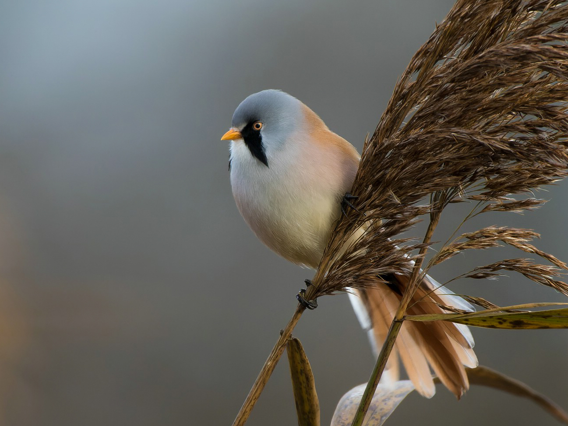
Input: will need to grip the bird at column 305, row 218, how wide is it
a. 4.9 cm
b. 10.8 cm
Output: a
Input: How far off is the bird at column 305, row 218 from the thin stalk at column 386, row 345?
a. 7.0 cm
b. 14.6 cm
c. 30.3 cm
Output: a
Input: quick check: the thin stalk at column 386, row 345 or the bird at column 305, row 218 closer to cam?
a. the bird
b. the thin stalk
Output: b
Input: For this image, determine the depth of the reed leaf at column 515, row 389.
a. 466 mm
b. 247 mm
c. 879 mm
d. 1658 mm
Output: b
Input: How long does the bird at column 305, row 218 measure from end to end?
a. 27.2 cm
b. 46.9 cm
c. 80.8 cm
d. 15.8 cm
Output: d
